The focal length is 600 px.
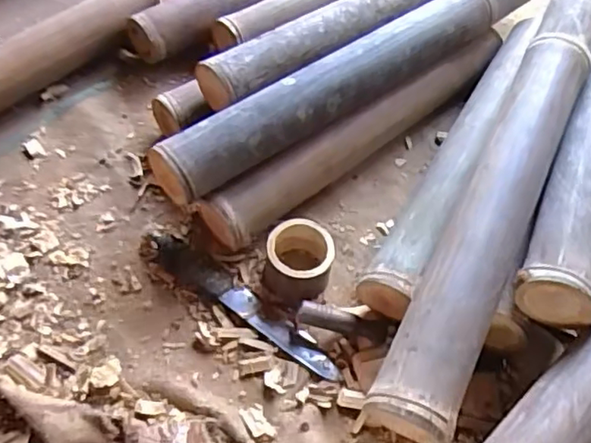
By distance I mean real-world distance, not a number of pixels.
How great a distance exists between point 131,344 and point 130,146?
0.271 metres

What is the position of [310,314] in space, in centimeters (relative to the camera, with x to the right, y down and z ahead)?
(1.7, 10.0, 66.1)

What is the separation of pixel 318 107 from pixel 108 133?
0.968 ft

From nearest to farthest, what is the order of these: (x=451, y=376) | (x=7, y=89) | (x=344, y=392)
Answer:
(x=451, y=376) → (x=344, y=392) → (x=7, y=89)

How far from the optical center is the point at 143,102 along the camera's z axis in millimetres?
840

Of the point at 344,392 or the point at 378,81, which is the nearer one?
the point at 344,392

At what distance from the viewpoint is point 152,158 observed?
0.666 metres

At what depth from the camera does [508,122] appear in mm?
662

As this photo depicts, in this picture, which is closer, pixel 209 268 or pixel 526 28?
pixel 209 268

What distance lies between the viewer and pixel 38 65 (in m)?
0.815

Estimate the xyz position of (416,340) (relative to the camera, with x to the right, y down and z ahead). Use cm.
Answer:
(10.9, 10.7, 54.4)

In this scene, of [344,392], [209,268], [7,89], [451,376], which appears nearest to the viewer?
[451,376]

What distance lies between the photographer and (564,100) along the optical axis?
2.269 feet

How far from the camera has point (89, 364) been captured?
2.130 ft

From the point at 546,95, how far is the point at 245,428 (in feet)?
1.642

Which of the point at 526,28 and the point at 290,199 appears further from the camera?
the point at 526,28

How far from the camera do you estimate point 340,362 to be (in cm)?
66.0

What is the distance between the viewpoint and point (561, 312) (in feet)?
1.913

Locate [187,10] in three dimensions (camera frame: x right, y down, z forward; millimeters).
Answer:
(-154, -302, 854)

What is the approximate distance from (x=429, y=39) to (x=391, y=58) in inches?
2.74

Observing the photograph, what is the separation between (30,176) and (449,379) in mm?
561

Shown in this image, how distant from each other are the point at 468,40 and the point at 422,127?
0.463 ft

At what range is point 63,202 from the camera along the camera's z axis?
0.755 metres
